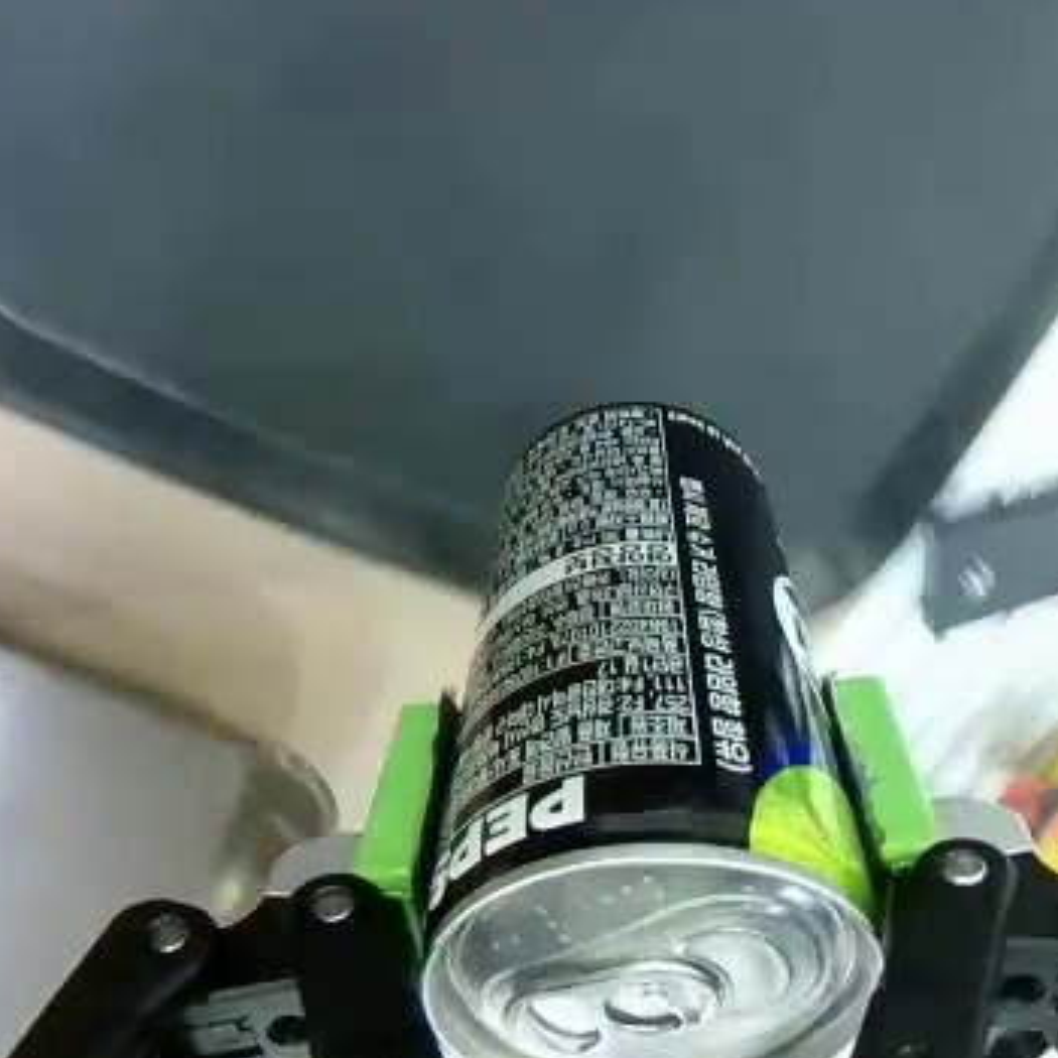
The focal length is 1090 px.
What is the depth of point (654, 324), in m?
0.244
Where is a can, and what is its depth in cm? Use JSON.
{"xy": [651, 944], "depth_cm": 10.2}
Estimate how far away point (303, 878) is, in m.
0.105
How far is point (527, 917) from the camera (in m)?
0.100
